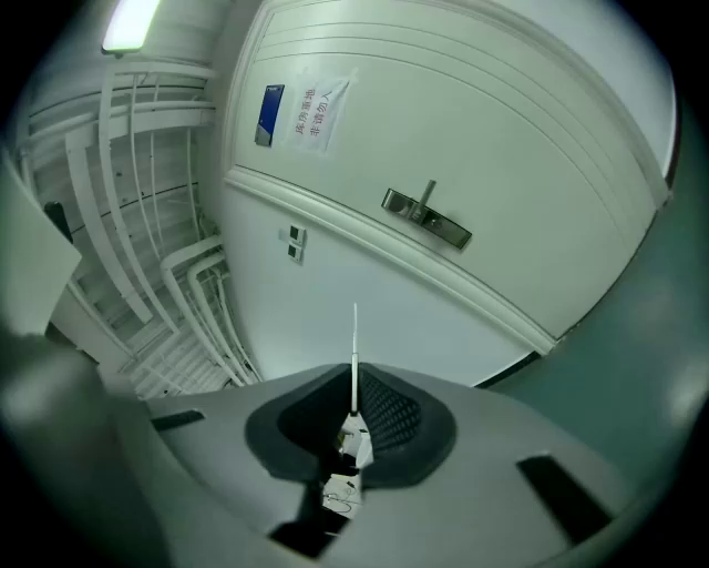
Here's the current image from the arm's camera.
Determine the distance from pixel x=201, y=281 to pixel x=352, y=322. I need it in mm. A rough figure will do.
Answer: 1298mm
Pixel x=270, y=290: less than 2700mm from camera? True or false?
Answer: true
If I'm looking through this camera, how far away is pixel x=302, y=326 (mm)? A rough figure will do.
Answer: 1168mm
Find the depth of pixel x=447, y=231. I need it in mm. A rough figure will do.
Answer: 528mm
